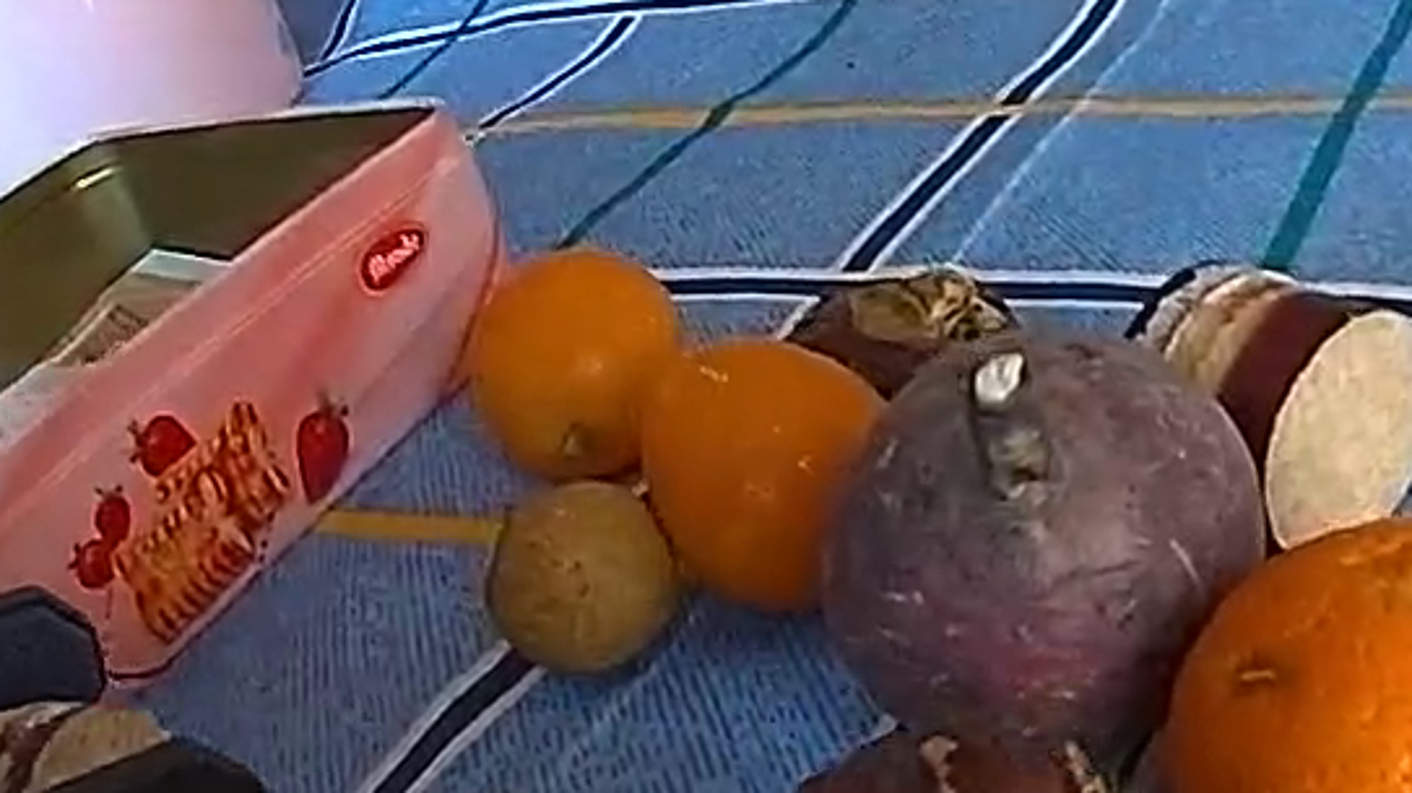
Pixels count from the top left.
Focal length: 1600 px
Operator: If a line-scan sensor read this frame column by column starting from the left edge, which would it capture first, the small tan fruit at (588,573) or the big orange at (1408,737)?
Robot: The small tan fruit
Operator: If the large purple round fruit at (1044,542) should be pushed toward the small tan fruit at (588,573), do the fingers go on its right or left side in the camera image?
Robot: Right
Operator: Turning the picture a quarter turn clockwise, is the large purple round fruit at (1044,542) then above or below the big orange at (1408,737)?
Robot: Above
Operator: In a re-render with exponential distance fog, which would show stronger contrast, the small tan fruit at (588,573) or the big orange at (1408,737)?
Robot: The big orange
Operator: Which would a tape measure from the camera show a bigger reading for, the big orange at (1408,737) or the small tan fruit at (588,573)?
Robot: The small tan fruit
